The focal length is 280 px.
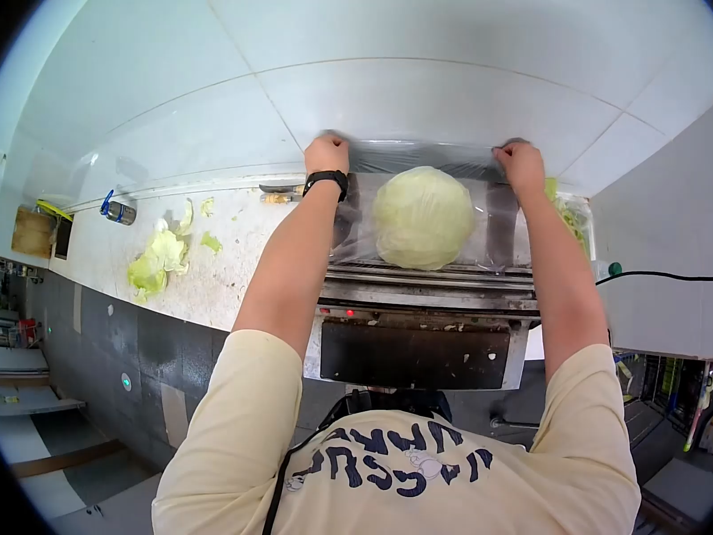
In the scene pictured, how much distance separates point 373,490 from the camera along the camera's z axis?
0.199 m

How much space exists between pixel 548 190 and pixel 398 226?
0.414m

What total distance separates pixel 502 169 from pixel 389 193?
23.0 cm

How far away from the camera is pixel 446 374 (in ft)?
1.660

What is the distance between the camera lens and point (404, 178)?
40.7cm

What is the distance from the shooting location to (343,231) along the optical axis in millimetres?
526

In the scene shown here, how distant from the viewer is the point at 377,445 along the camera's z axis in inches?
11.61

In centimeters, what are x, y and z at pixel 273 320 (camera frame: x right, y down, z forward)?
(-8.6, 5.5, 27.4)

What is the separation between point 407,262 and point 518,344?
323mm

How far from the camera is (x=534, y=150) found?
0.373 meters

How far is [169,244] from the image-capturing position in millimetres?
789

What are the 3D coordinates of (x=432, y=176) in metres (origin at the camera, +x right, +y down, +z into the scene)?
(0.116, -0.141, 0.397)

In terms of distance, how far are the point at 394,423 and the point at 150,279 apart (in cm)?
94.1

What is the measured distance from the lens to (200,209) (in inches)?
31.09

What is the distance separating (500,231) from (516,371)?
1.013 feet

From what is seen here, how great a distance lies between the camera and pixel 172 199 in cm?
83.4

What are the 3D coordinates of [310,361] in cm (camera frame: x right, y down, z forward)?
(-10.3, 20.5, 56.9)

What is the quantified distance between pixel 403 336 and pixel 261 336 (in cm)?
34.4
